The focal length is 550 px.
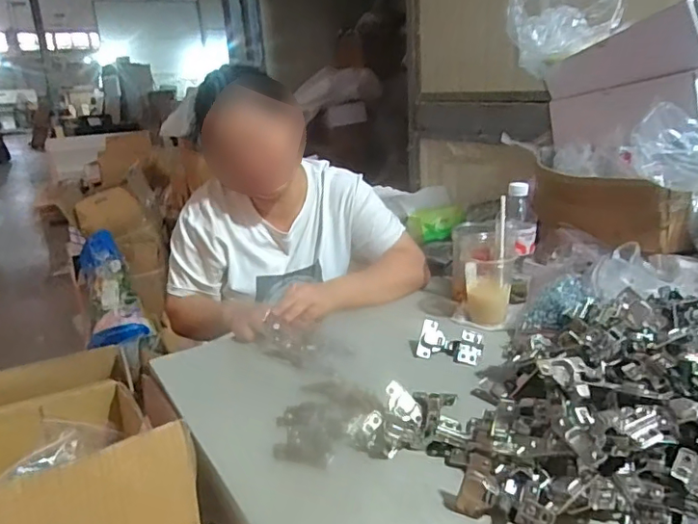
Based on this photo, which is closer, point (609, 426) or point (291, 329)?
point (609, 426)

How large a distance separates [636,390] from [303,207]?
703 mm

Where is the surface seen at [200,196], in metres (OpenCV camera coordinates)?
(-0.291, -0.129, 1.078)

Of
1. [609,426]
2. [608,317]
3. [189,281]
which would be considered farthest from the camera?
[189,281]

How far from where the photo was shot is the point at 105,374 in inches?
42.77

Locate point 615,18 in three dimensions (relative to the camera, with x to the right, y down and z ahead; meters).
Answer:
(0.456, -0.417, 0.945)

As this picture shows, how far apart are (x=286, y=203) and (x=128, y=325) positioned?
1.506 meters

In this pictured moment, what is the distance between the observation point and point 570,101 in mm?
1009

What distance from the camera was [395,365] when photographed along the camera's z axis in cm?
79.2

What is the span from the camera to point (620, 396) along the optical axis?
0.586m

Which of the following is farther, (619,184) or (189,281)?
(189,281)

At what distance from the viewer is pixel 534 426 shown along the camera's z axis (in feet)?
1.953

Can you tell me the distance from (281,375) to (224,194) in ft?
1.489

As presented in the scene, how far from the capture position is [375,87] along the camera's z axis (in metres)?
2.637

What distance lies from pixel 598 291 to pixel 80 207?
2164mm

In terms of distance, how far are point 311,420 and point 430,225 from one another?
0.739m

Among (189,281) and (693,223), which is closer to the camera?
(693,223)

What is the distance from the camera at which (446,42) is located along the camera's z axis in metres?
1.528

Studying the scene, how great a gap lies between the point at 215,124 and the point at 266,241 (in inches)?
9.93

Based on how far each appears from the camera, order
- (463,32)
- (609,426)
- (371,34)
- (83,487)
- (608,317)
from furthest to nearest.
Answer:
(371,34) → (463,32) → (608,317) → (609,426) → (83,487)

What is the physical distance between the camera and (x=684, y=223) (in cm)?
83.9

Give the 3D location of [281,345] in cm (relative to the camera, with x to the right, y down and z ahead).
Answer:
(-10.7, 13.1, 86.7)

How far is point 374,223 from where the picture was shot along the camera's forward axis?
110.0 centimetres
